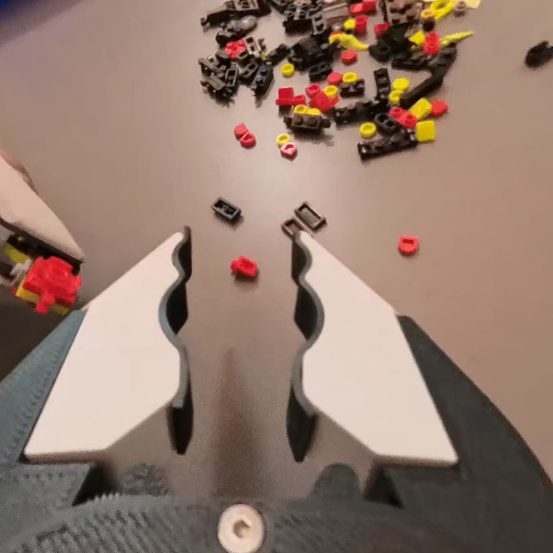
[request] How far away does the point at [236, 384] sit from the point where this was shot?
[reply] about 16.8 centimeters
[request] What's the 3D distance the point at [27, 112] to the point at [236, 384]?
[reply] about 27.6 centimeters
[request] Give me the depth of the point at [109, 166].
[reply] about 23.9 centimeters
[request] Seen from the camera, which is farther off, the point at [296, 6] or the point at [517, 237]?
[reply] the point at [296, 6]
[request] Range to the point at [27, 112]?
[reply] about 28.0 centimeters
[request] Where along the depth axis is the point at [470, 118], counting from the camera?
[reply] about 20.2 centimeters
